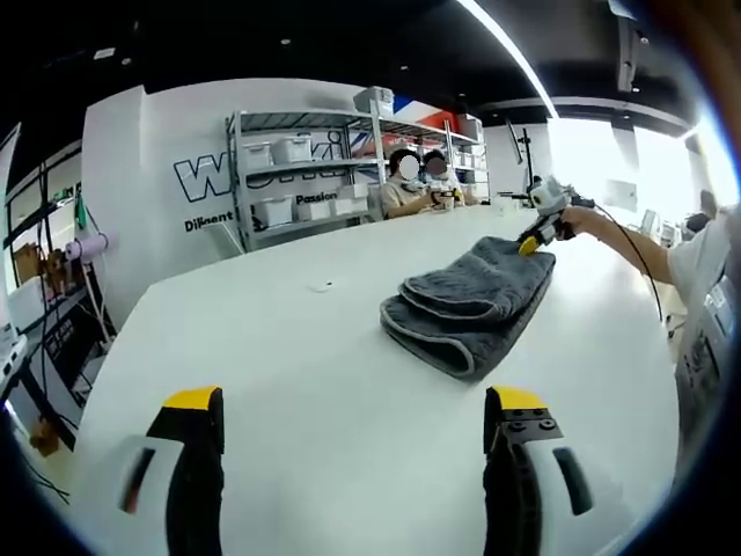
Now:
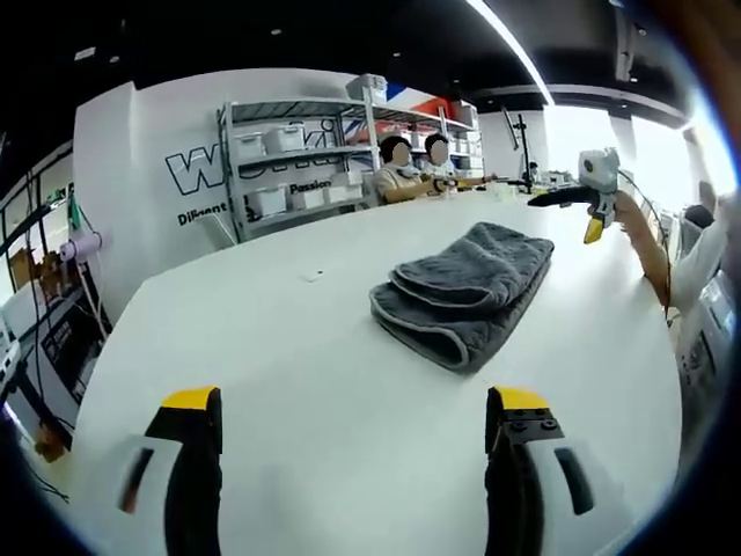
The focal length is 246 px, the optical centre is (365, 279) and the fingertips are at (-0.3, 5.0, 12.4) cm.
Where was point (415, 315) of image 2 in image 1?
[422, 326]
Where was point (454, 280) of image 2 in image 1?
[460, 294]
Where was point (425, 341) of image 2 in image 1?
[433, 350]
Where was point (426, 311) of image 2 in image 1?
[433, 322]
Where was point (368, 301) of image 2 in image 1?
[378, 313]
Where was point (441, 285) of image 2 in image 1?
[448, 298]
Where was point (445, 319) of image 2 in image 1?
[451, 330]
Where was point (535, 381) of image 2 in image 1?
[536, 385]
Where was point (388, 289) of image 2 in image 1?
[397, 301]
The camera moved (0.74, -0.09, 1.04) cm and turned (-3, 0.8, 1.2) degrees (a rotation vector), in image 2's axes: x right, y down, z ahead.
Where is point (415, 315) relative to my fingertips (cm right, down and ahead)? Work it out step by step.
In image 1: (422, 326)
Lens distortion: small
Corrected for the turn = (422, 326) rotated by (3, -0.8, -1.2) degrees = (419, 311)
Shift in x = 419 − 415 = 4 px, too small to triangulate
Depth ≈ 25.1 cm
Right of the camera = (x − centre x) × depth ÷ focal length = (415 − 365) × 25.1 ÷ 246 = 5.1 cm
Down from the camera = (y − centre y) × depth ÷ focal length = (315 − 279) × 25.1 ÷ 246 = 3.7 cm
Offset = (right, down, depth) − fingertips = (5.1, 3.7, 25.1) − (-0.3, 5.0, 12.4) = (5.4, -1.3, 12.7) cm
Would the fingertips close on that exact spot? no
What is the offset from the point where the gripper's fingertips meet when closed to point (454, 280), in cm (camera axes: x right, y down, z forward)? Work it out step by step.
In image 1: (460, 294)
Lens distortion: small
Corrected for the turn = (460, 294) rotated by (3, -0.8, -1.2) degrees = (456, 279)
Shift in x = 456 − 454 = 2 px, too small to triangulate
Depth ≈ 28.6 cm
Right of the camera ≈ 10.8 cm
Down from the camera ≈ 0.1 cm
Offset = (right, down, depth) − fingertips = (10.8, 0.1, 28.6) − (-0.3, 5.0, 12.4) = (11.1, -4.9, 16.2) cm
Would the fingertips close on that exact spot? no
